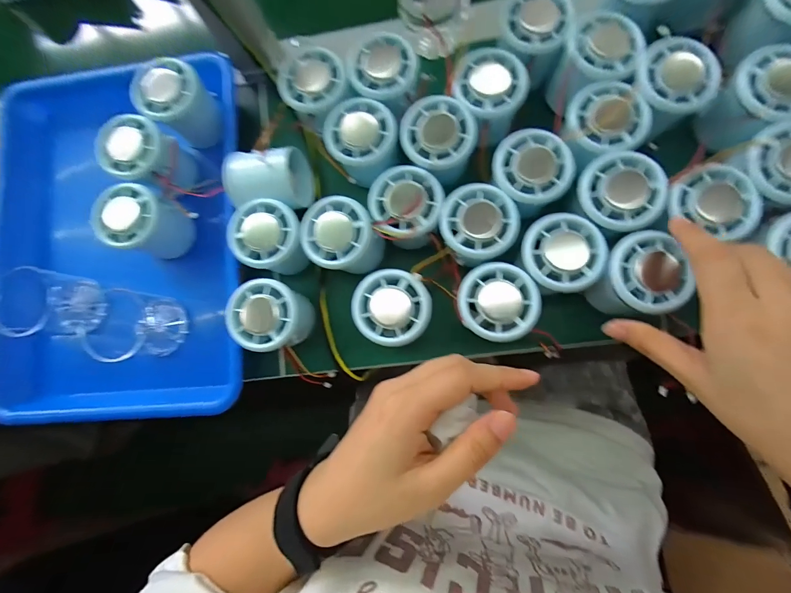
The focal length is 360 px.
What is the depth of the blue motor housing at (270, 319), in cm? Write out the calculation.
Opposite edges: (224, 315), (315, 315)
Real size ≈ 7.8 cm
Size in pixels = 315 - 224 = 91 px
Distance from the camera = focal length * real size / size in pixels = 360 * 7.8 / 91 = 30.9 cm
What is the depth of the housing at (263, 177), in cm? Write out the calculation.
Opposite edges: (221, 177), (314, 177)
Real size ≈ 8.1 cm
Size in pixels = 314 - 221 = 93 px
Distance from the camera = focal length * real size / size in pixels = 360 * 8.1 / 93 = 31.4 cm
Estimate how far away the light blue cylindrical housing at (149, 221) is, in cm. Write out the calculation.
Opposite edges: (90, 209), (196, 234)
Real size ≈ 9.8 cm
Size in pixels = sqrt((196 - 90)^2 + (234 - 209)^2) = 109 px
Distance from the camera = focal length * real size / size in pixels = 360 * 9.8 / 109 = 32.4 cm
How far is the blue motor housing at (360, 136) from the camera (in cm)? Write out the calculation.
Opposite edges: (337, 105), (392, 166)
Real size ≈ 7.1 cm
Size in pixels = sqrt((392 - 337)^2 + (166 - 105)^2) = 82 px
Distance from the camera = focal length * real size / size in pixels = 360 * 7.1 / 82 = 31.2 cm
